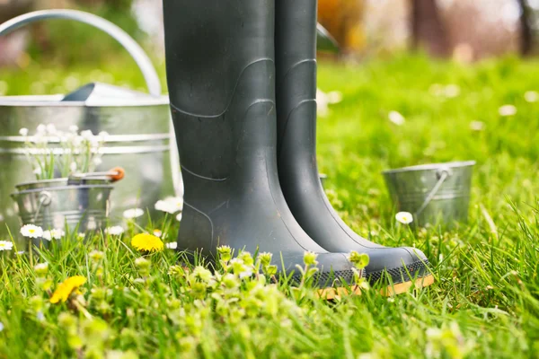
> Work out how long the small metal bucket located at (65, 203) is.
[A] 0.03 m
[B] 0.07 m
[C] 0.15 m
[D] 0.32 m
C
> Estimate the real-world distance between the bucket handle located at (441, 179) and the bucket rim located at (59, 189).
[A] 0.65 m
[B] 1.00 m
A
> From the image, estimate how long the bucket rim located at (59, 189) really is.
[A] 0.25 m
[B] 0.16 m
B
> I'd like the distance from the camera to the bucket rim located at (59, 189).
[A] 5.06 m
[B] 2.69 m
[C] 9.50 m
[D] 1.43 m
D
